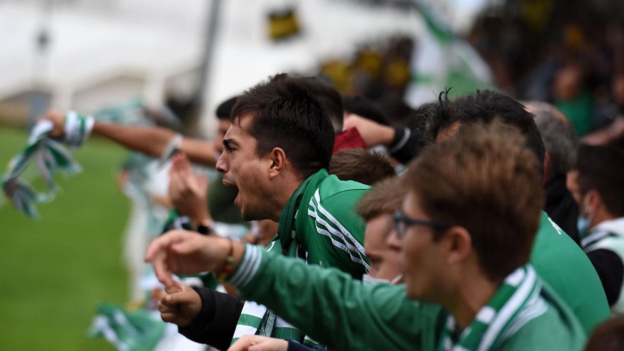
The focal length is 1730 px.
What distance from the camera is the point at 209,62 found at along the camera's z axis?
38.7 m

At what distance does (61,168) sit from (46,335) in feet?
20.1

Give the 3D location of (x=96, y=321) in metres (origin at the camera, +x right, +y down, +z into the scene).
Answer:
(-1.40, 0.95, 11.30)

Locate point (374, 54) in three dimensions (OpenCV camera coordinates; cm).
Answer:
(113, -220, 3141)

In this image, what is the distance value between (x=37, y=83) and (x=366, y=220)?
54.1 m

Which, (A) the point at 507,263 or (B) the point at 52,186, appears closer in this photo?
(A) the point at 507,263

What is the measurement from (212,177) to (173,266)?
848cm

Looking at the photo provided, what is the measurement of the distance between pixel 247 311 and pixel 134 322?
5.37 metres

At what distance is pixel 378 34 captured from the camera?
54406 millimetres

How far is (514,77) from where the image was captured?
22828 millimetres

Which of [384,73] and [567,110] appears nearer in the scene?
[567,110]

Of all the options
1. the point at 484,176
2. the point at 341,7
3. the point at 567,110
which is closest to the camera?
the point at 484,176

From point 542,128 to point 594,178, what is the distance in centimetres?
130

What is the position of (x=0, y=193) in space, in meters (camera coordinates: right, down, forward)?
(-5.44, 0.31, 30.20)

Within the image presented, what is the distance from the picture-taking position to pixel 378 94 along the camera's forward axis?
1008 inches

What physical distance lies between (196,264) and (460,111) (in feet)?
6.57

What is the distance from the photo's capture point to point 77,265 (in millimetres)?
20797

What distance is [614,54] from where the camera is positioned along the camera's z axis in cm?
1734

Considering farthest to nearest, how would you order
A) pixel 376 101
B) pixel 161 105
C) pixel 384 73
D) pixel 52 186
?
pixel 161 105
pixel 384 73
pixel 376 101
pixel 52 186

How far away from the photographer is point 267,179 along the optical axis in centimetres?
568

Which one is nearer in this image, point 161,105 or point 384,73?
point 384,73

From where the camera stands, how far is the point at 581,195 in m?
8.13

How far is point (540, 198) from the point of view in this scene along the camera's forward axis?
11.9ft
